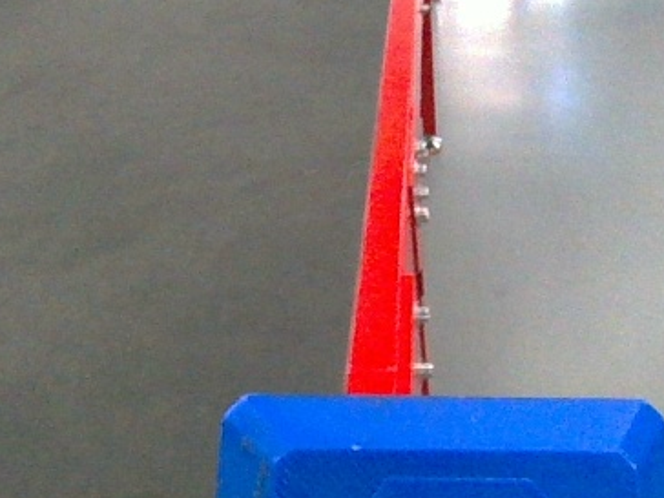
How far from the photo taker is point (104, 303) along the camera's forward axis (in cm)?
53.2

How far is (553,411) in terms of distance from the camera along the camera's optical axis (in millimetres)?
69

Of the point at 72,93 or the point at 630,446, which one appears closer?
the point at 630,446

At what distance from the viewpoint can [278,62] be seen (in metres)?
0.873

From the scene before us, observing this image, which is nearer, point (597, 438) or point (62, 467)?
point (597, 438)

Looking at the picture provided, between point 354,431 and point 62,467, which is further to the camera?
point 62,467

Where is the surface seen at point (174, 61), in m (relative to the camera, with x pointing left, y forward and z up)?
(0.187, 0.918, 0.221)

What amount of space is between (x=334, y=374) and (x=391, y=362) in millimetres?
35

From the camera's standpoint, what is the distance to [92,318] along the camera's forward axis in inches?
20.50

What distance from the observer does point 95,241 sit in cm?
60.4

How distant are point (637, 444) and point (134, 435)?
394 mm

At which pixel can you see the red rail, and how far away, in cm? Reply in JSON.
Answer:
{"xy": [385, 208], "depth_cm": 59.1}

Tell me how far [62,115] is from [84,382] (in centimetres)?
44.6

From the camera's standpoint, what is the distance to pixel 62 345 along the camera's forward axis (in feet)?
1.637

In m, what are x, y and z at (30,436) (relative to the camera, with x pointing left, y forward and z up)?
(0.178, 0.431, -0.111)

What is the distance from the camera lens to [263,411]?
0.071m

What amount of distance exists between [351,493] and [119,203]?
62.0 centimetres

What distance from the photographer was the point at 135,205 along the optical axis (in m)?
0.645
